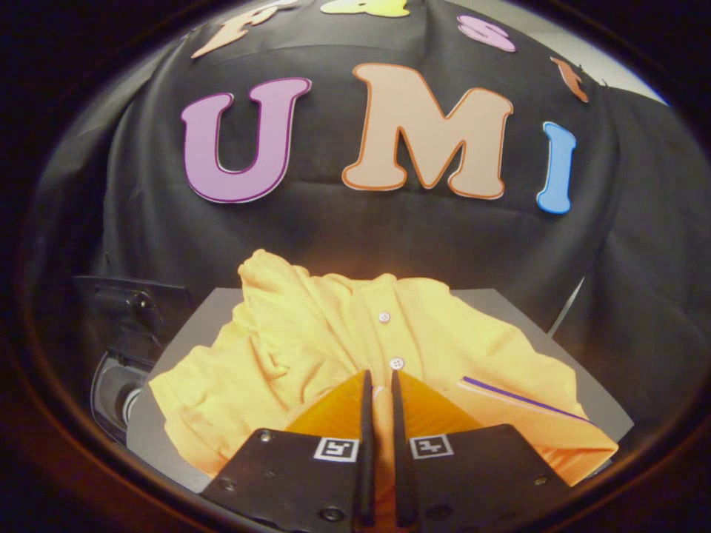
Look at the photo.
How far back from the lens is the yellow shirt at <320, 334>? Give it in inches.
Looks like 6.6 inches.
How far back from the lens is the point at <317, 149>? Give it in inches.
Looks like 15.1 inches.
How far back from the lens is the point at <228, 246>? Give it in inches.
Looks like 18.9 inches.
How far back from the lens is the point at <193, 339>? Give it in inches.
Looks like 7.2 inches.
